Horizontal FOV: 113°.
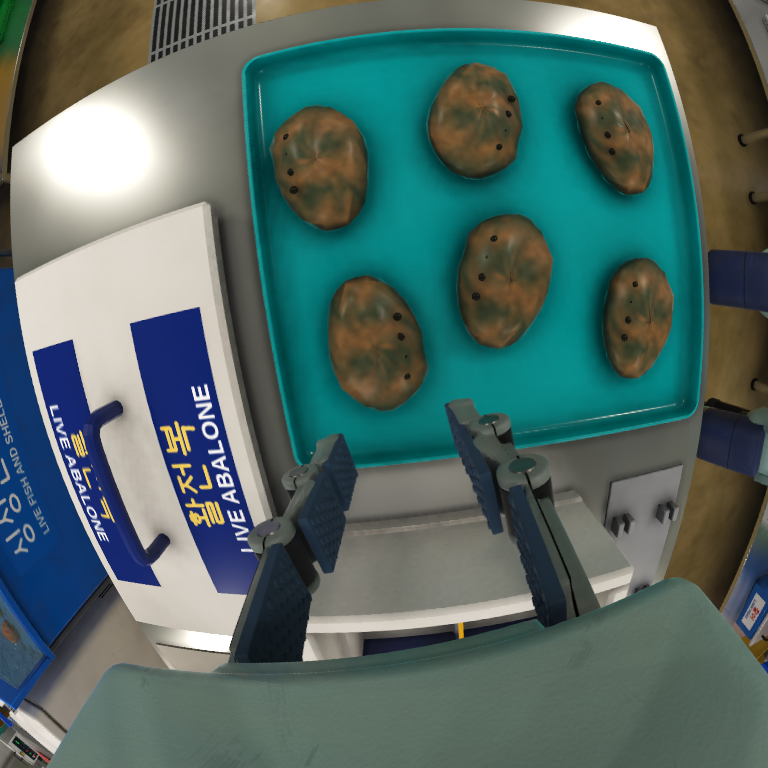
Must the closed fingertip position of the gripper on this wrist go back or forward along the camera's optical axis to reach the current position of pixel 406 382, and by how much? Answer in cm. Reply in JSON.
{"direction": "forward", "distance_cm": 5.0}

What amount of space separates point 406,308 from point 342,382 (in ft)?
0.182

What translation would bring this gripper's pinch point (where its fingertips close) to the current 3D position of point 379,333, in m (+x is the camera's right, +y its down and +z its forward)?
(-0.009, -0.059, 0.039)

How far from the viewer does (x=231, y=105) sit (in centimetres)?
19.9

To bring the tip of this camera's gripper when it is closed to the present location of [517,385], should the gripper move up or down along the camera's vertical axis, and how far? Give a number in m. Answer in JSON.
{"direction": "up", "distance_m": 0.032}

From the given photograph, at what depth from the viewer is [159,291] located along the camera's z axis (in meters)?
0.209

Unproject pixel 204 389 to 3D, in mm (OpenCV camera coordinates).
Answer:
(-111, 3, 224)

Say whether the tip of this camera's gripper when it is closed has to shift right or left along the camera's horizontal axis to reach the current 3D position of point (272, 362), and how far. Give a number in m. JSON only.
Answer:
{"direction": "left", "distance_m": 0.079}

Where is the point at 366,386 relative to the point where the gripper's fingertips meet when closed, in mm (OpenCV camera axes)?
(-17, -31, 52)

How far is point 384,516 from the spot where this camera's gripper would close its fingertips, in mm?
121

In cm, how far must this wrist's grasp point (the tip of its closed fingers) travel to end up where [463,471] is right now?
10.7

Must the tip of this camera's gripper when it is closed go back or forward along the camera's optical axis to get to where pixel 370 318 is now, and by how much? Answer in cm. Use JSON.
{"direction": "forward", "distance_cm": 3.8}

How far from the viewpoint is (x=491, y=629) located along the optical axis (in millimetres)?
275

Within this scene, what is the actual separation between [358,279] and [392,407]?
0.248 feet

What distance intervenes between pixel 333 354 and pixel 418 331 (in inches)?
1.93

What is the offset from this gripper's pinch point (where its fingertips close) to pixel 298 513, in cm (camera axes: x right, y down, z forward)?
(-3.6, 1.1, -4.1)

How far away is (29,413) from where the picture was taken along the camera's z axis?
94.8 centimetres

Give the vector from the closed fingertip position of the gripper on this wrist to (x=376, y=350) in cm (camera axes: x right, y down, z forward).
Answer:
(-1.1, -5.1, 4.2)

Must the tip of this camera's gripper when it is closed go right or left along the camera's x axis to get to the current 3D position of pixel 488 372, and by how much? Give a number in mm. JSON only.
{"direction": "right", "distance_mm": 58}

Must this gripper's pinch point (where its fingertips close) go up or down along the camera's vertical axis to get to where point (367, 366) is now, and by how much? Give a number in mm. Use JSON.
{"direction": "up", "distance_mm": 42}
